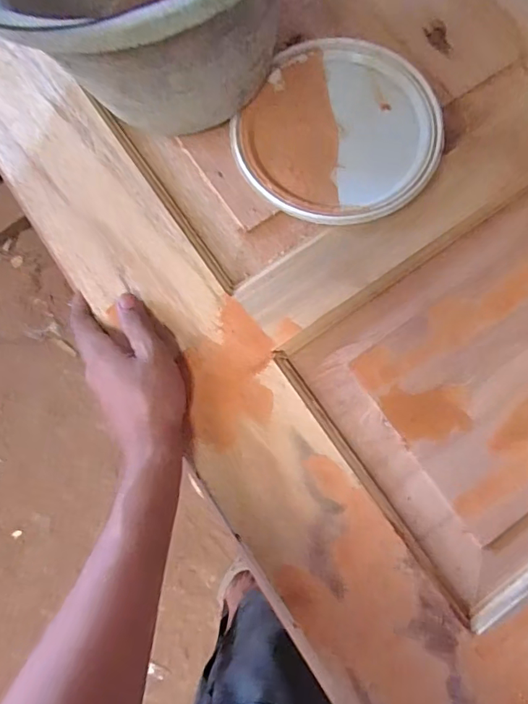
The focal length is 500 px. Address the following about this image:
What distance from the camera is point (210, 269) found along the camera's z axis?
1.337 ft

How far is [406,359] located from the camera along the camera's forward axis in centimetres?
39.7

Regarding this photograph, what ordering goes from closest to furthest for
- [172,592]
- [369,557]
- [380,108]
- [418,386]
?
[369,557]
[418,386]
[380,108]
[172,592]

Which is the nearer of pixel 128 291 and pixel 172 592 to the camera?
pixel 128 291

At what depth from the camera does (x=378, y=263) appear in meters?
0.407

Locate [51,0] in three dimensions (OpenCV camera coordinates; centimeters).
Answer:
(-17.3, -28.6, 40.5)

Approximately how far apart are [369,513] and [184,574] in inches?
40.35

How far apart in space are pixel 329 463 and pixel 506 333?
17.8 centimetres

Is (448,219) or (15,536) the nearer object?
(448,219)

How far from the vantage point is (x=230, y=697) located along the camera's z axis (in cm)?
50.8

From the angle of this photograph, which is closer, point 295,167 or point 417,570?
point 417,570

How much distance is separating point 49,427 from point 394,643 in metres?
1.268

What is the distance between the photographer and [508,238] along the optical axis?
420 millimetres

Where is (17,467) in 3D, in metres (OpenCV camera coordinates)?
(-0.676, 0.318, 1.362)

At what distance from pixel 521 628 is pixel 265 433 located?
0.745 ft

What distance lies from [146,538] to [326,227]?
0.280 metres

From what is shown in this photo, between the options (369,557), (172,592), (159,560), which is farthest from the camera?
(172,592)

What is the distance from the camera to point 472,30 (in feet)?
1.516

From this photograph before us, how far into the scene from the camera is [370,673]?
0.339 m

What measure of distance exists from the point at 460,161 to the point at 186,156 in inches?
9.47

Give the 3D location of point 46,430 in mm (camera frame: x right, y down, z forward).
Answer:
(-615, 221, 1399)

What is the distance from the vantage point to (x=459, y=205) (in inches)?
16.63

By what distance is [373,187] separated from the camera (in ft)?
1.372
